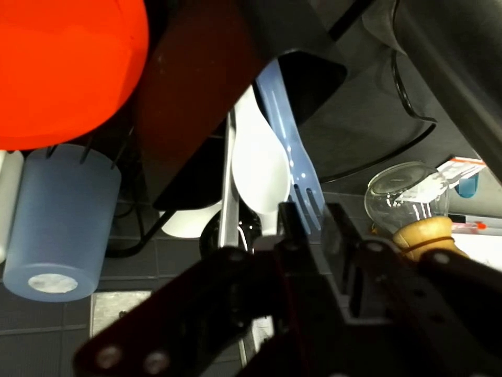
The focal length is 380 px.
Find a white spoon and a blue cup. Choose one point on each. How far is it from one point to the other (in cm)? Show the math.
White spoon: at (262, 177), depth: about 19.5 cm
Blue cup: at (69, 189), depth: about 32.4 cm
Gap in the image plane: about 15.7 cm
Depth gap = 32.4 - 19.5 = 12.9 cm
Straight-line distance = sqrt(gap in the image plane^2 + depth gap^2) = sqrt(15.7^2 + 12.9^2) = 20.3 cm
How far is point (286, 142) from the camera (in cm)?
19.5
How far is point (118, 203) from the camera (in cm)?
42.0
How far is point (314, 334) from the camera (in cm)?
7.9
